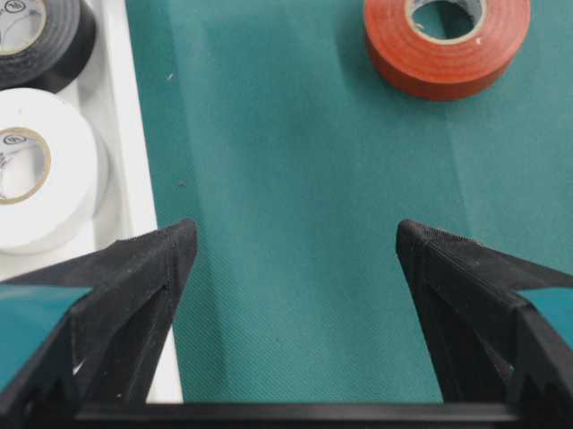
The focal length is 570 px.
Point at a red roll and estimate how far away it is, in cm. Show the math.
Position in the image: (448, 67)
Endpoints: (368, 50), (517, 50)
Span in pixels = 517 - 368 = 149 px
Physical span ≈ 6.4 cm
Depth = focal length * physical span / span in pixels = 570 * 6.4 / 149 = 24.5 cm
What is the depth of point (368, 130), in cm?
26.6
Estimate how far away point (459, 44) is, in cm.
24.8
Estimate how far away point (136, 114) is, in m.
0.234
